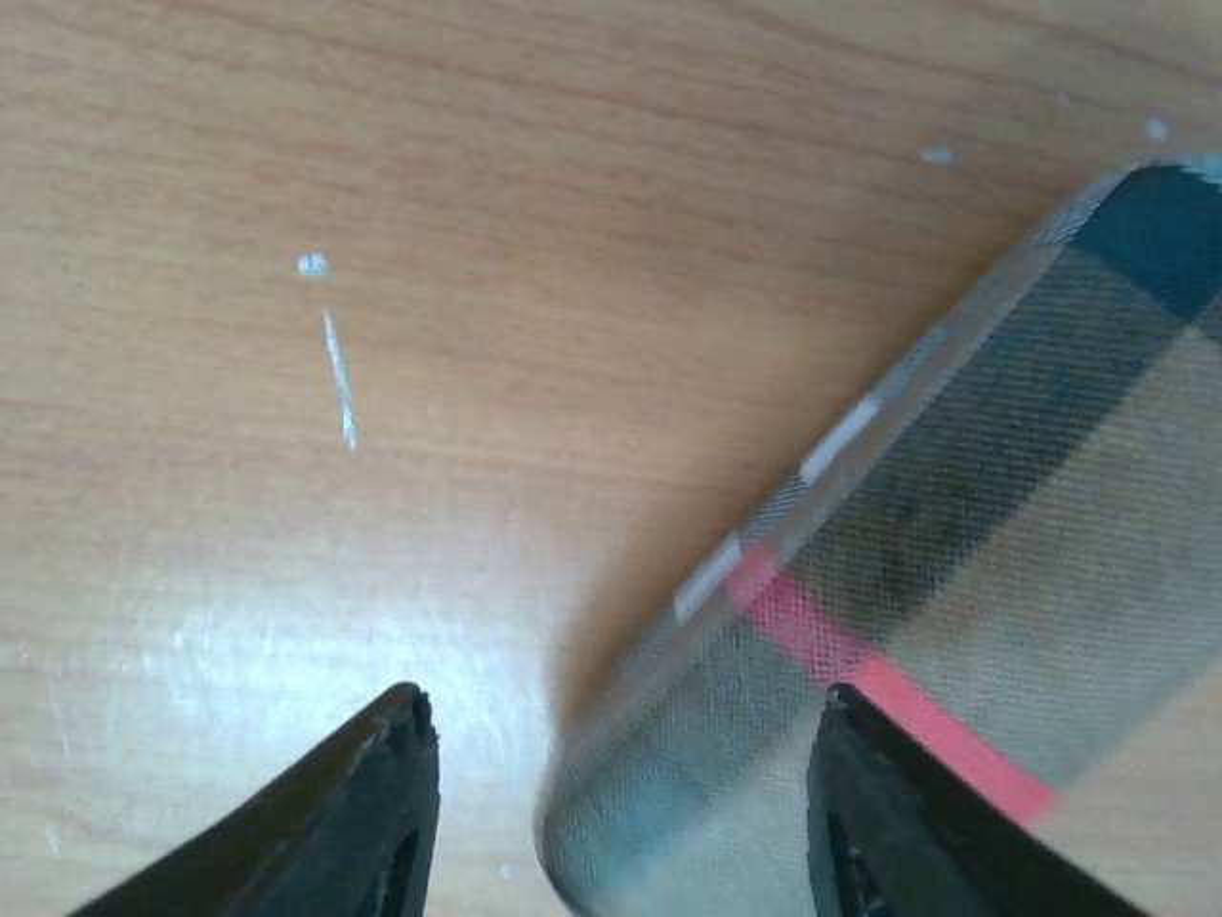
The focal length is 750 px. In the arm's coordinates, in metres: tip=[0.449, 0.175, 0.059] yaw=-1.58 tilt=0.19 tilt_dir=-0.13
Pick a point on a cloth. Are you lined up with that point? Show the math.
Cloth: at (974, 602)
Where the gripper would land: (616, 558)
Offset right in the image ≈ 0.062 m
Offset up in the image ≈ -0.003 m
Image right, in the arm's axes = (cos(yaw), sin(yaw)) = (cos(-1.58), sin(-1.58)) = (-0.009, -1.000)
Image up, in the arm's axes = (-sin(yaw), cos(yaw)) = (1.000, -0.009)
Move = offset right × image right + offset up × image up = 0.062 × (-0.009, -1.000) + (-0.003) × (1.000, -0.009) = (-0.004, -0.062) m
Goal = tip + move = (0.449, 0.175) + (-0.004, -0.062) = (0.445, 0.113) m
Distance to move = √((-0.004)² + (-0.062)²) = 0.062 m
Lined up (within 0.02 m)? 0.062 ≥ 0.02, so no
